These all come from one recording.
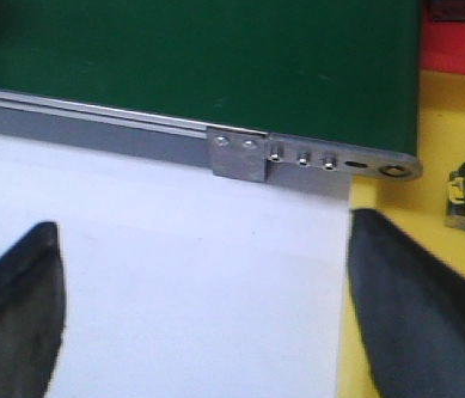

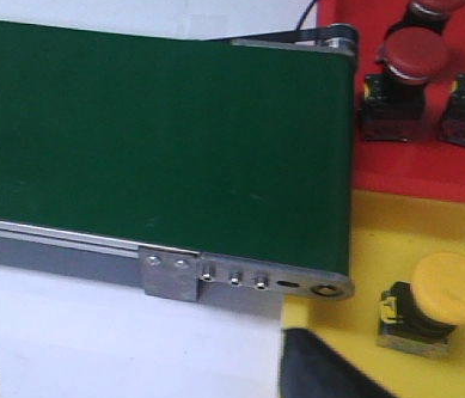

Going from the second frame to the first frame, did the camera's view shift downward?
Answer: Yes.
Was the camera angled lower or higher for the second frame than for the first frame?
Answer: Higher.
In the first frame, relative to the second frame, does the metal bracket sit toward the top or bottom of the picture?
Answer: Top.
